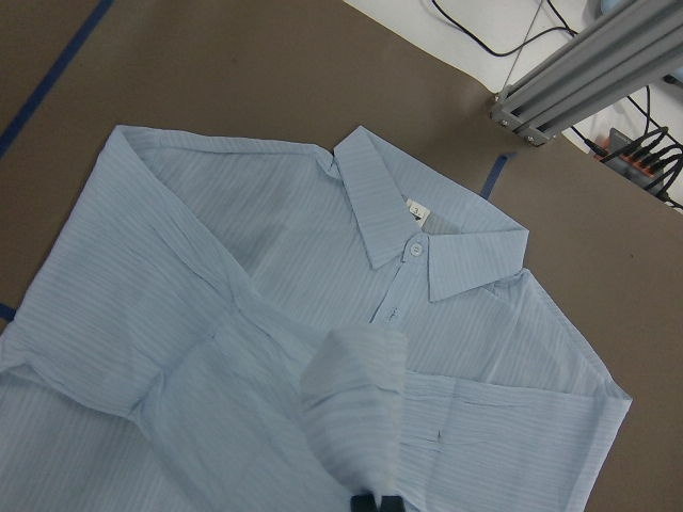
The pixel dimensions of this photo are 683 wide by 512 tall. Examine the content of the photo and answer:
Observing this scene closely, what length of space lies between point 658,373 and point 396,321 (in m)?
0.306

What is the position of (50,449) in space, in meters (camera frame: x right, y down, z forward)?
(-0.225, 0.147, 0.381)

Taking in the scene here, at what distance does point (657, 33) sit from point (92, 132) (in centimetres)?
44.3

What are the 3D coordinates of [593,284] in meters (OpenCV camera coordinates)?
(0.267, 0.027, 0.527)

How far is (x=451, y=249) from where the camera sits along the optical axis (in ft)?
1.602

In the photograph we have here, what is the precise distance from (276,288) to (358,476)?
0.947ft

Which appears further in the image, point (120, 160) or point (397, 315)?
point (397, 315)

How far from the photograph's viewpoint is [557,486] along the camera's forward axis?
478 millimetres

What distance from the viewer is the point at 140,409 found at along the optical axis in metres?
0.396

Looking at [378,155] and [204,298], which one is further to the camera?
[378,155]

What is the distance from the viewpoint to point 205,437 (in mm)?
404

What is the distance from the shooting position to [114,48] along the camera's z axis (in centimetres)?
43.3

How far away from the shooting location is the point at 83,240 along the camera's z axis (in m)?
0.404

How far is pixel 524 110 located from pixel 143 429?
0.446 m

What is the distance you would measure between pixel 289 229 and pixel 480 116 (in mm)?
236

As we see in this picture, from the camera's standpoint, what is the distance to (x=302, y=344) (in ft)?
1.440

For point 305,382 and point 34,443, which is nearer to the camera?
point 305,382

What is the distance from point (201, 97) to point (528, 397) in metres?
0.422

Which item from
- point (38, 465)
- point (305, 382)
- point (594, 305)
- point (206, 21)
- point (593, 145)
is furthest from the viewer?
point (593, 145)

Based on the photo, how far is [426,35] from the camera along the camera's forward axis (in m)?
0.637

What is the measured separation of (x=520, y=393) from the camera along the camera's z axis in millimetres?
488

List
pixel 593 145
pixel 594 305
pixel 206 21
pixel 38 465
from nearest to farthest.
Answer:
1. pixel 38 465
2. pixel 206 21
3. pixel 594 305
4. pixel 593 145

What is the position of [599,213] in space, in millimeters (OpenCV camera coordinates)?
(280, -49, 540)
